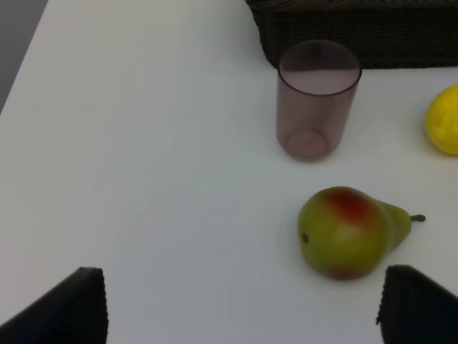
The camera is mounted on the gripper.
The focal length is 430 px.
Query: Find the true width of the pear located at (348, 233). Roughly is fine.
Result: 6 centimeters
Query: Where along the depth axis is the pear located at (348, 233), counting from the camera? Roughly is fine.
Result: 28 centimeters
